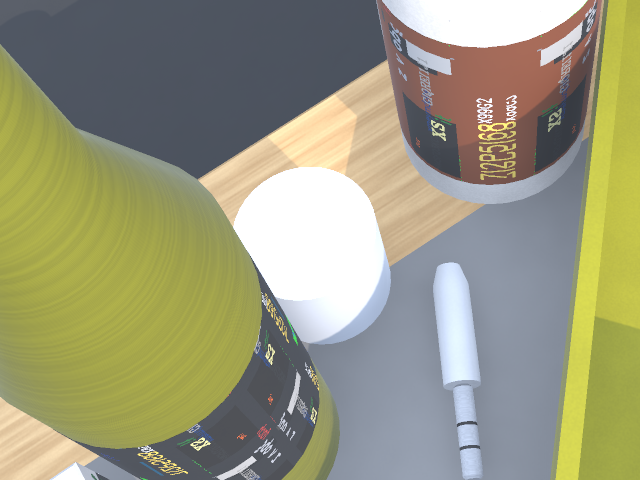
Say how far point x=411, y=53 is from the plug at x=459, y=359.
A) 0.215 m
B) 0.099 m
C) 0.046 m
B
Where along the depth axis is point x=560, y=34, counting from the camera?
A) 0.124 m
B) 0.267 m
B
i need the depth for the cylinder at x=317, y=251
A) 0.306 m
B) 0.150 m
A
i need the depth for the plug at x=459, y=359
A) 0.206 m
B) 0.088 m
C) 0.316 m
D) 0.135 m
C
